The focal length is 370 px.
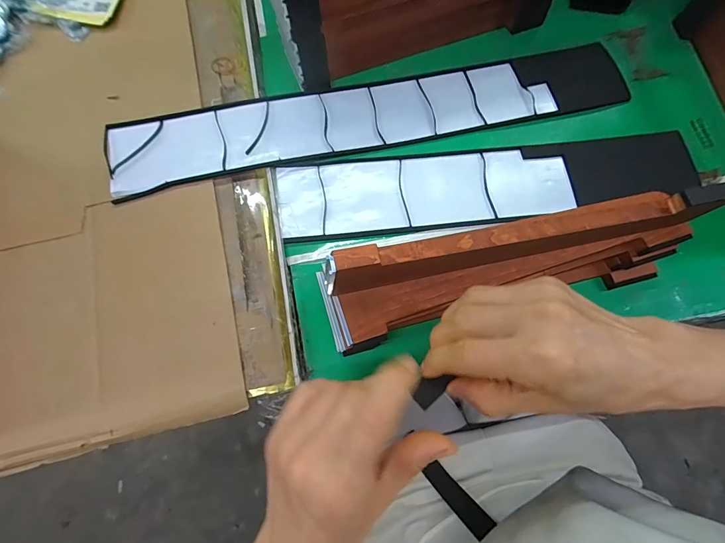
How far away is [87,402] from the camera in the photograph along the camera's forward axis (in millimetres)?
358

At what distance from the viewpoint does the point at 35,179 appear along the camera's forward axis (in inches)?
16.73

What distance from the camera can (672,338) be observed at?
0.196m

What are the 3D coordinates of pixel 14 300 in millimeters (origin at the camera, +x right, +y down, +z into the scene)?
(-355, 30, 377)

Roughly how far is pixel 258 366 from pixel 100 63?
0.448m

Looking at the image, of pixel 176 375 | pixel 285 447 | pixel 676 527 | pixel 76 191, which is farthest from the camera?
pixel 76 191

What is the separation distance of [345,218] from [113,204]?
0.862 feet

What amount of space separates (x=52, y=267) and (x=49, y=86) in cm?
24.4

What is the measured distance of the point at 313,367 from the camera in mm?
371

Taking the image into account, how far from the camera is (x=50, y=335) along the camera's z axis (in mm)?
372

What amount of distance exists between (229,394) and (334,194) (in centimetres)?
24.4

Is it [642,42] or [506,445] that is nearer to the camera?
[506,445]

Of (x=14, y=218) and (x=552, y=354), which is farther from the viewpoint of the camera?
(x=14, y=218)

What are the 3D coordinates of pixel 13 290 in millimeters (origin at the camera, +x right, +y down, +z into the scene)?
(-360, 19, 381)

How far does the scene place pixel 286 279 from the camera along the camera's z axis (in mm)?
398

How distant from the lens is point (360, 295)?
1.093 feet

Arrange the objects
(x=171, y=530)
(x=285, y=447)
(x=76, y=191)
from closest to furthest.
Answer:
(x=285, y=447) < (x=76, y=191) < (x=171, y=530)

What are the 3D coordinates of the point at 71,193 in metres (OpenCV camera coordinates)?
(-0.334, -0.090, 0.423)

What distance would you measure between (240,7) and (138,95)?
0.188 meters

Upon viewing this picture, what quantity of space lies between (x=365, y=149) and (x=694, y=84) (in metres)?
0.448

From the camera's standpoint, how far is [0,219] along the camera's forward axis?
408mm

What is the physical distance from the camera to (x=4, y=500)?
891 mm

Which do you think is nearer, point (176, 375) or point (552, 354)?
point (552, 354)
